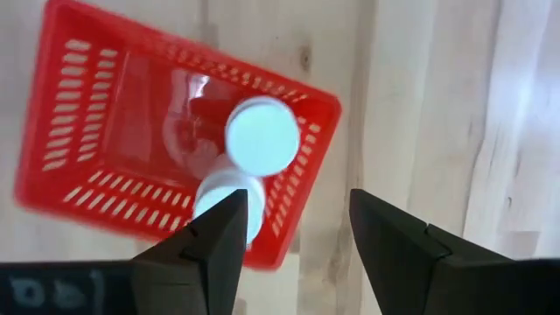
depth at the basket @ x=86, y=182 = 7.3 inches.
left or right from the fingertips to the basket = Left.
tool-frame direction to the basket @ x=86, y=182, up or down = Down.
